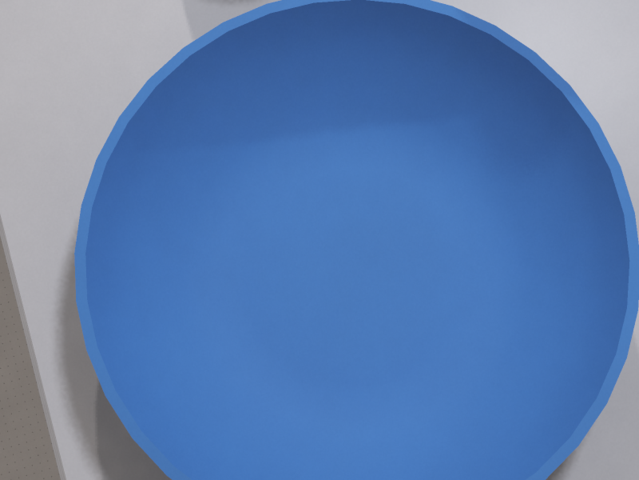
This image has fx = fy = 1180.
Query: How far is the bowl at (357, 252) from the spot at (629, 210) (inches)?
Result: 3.1
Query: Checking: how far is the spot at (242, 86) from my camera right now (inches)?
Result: 13.4
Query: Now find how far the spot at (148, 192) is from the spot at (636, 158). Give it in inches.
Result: 5.7
